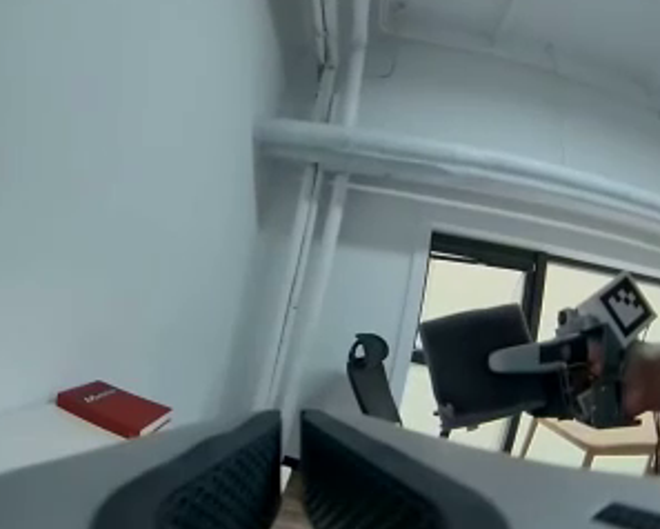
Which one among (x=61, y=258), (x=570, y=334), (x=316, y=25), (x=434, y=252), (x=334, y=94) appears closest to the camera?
(x=570, y=334)

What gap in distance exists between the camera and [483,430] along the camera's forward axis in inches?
90.63

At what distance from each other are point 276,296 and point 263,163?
84.3cm

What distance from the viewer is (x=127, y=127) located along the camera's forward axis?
2.564ft

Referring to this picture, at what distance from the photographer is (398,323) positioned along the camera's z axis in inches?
83.63

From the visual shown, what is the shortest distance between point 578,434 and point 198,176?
2237 millimetres

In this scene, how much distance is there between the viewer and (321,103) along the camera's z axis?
200.7 centimetres

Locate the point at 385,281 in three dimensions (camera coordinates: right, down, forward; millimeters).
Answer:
(356, 107, 2151)

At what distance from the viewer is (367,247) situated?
2169 millimetres

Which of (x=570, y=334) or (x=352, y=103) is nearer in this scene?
(x=570, y=334)

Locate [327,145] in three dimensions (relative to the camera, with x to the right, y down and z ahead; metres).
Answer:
(-0.004, -0.649, 1.772)

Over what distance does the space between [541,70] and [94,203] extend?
9.778 ft

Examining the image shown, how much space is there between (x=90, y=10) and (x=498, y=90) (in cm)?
246.6

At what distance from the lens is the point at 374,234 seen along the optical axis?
2182 millimetres

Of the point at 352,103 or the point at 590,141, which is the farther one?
the point at 590,141

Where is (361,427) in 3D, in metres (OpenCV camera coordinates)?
(0.010, 0.048, 0.095)

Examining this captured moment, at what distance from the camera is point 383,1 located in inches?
78.79

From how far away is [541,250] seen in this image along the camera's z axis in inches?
91.95

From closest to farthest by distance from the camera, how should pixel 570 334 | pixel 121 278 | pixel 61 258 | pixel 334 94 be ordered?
pixel 570 334, pixel 61 258, pixel 121 278, pixel 334 94

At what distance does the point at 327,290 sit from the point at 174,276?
1087 millimetres

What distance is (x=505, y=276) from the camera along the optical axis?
7.953 ft

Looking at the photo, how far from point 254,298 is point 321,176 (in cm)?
88.2

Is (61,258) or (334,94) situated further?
(334,94)
